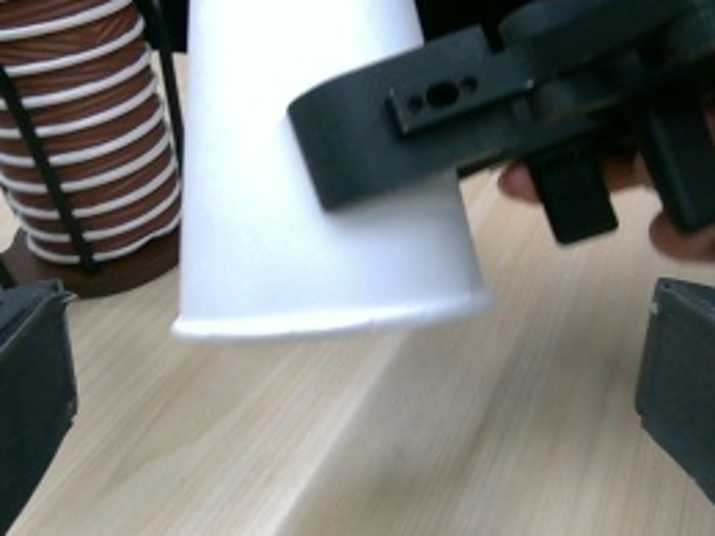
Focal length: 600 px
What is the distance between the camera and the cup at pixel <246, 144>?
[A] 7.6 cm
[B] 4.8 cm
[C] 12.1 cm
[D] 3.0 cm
[C]

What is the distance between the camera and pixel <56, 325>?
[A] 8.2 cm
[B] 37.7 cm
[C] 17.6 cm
[A]

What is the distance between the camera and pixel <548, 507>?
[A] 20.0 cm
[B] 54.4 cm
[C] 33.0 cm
[A]

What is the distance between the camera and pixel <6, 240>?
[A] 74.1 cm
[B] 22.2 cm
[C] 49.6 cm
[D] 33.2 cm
[D]

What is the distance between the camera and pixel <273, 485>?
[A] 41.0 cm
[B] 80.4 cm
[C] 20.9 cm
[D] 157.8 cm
[C]

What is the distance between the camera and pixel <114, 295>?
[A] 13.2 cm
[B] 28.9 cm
[B]

